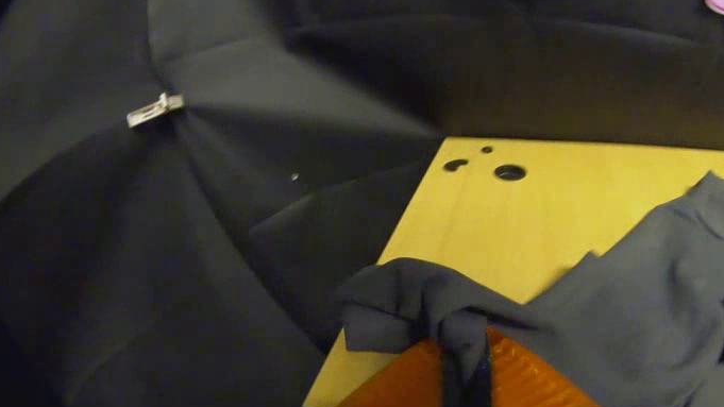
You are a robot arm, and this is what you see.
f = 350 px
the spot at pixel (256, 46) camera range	0.51 meters.
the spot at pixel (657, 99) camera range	0.37 meters.
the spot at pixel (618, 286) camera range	0.26 meters.
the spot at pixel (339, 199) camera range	0.66 meters.
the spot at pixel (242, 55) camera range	0.50 meters.
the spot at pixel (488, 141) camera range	0.59 meters.
